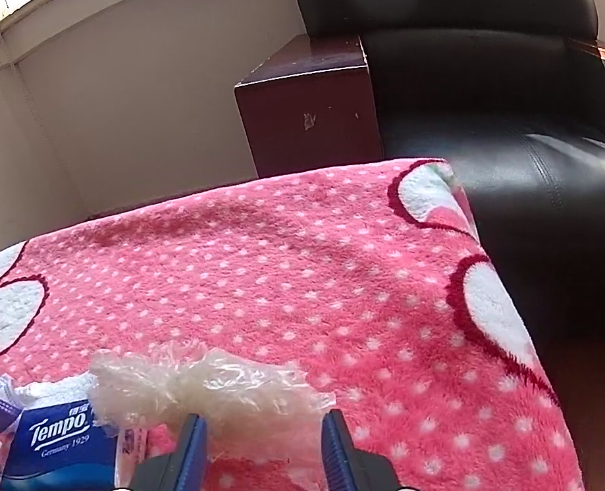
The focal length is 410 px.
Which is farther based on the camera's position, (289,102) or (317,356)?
(289,102)

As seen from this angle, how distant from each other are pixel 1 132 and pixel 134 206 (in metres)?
0.616

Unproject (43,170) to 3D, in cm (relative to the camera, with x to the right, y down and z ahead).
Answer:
(-94.1, -31.9, 127.1)

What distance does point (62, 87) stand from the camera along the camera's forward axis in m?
1.184

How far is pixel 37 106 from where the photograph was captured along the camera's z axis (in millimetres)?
1220

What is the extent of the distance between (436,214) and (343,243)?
0.067m

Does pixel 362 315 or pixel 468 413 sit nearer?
pixel 468 413

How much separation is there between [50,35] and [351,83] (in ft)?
3.817

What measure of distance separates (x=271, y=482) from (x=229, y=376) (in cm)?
5.0

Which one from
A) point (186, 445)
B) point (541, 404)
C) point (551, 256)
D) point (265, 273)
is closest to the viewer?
point (186, 445)

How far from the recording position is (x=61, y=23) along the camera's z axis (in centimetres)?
102.0

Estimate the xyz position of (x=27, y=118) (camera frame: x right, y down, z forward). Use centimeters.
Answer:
(-97.7, -51.8, 119.4)

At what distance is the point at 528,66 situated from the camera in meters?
0.809

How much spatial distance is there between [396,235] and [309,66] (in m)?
0.375

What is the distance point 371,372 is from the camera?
0.607ft

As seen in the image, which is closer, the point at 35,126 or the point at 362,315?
the point at 362,315

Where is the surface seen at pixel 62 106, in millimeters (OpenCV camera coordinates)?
(-835, -545, 1226)

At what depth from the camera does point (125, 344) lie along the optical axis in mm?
236

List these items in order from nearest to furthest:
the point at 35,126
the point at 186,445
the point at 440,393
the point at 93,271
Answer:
1. the point at 186,445
2. the point at 440,393
3. the point at 93,271
4. the point at 35,126

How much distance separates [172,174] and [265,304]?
1.293 meters

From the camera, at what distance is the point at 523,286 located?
61.0 cm

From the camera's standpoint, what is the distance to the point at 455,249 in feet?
0.766

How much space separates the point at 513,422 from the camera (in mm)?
138
